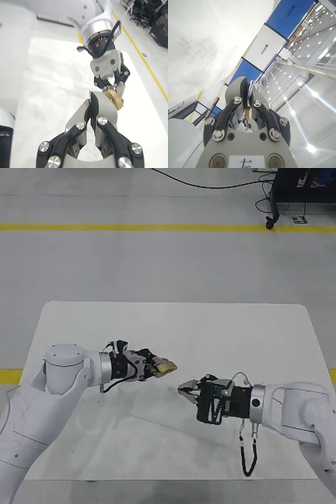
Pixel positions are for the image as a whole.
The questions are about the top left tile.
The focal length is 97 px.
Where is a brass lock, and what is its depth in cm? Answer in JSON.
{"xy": [114, 100], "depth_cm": 19.9}
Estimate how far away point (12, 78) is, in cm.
118.9
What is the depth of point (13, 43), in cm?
146.7
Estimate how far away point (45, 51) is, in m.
0.469
